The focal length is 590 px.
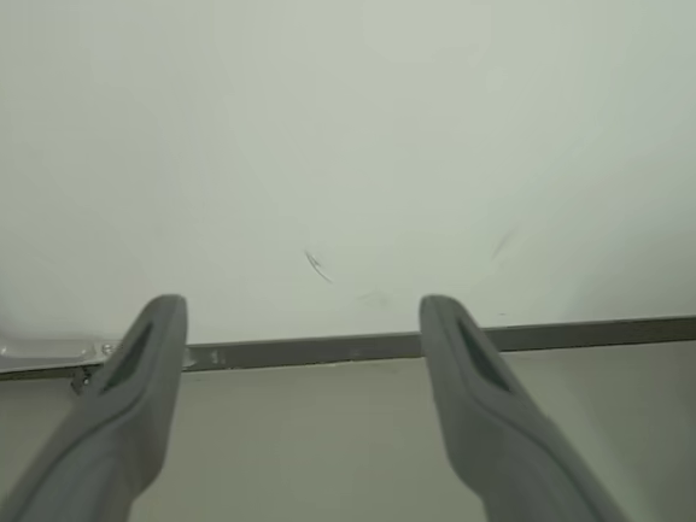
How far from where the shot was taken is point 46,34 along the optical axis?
2.184 feet

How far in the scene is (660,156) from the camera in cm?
80.6

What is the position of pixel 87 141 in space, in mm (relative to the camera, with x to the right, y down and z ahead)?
(-332, -153, 725)

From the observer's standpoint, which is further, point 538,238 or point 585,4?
point 538,238

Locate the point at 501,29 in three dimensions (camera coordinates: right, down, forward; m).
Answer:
(0.184, -0.278, 0.710)

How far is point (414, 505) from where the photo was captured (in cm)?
68.6

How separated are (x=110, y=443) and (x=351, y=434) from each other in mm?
743

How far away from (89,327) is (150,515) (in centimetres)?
31.4

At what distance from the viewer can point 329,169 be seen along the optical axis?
30.43 inches

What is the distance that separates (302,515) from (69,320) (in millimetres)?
450

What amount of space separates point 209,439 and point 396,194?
0.418 metres

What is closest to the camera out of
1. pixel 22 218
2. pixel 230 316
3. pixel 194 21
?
pixel 194 21

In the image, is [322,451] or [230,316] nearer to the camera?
[322,451]

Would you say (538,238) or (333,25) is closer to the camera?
(333,25)

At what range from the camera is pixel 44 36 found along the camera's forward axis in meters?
0.666

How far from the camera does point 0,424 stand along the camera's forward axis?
2.568 ft

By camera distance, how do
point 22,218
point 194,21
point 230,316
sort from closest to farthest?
point 194,21, point 22,218, point 230,316

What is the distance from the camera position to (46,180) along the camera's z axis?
74.3cm

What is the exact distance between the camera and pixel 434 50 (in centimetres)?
71.5

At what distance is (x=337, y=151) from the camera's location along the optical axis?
763 mm

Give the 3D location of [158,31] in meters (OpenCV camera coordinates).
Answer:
(-0.223, -0.271, 0.676)

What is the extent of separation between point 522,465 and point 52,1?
75.7 centimetres

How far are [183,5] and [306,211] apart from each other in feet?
0.972
